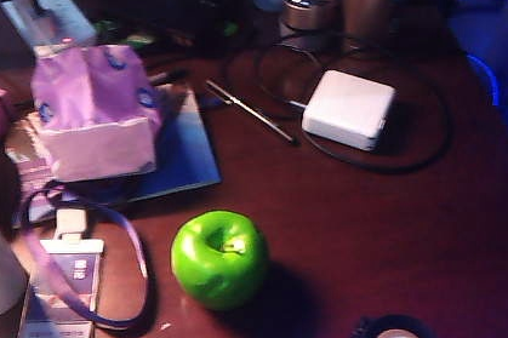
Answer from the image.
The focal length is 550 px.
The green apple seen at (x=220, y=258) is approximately 8.1 centimetres in width.
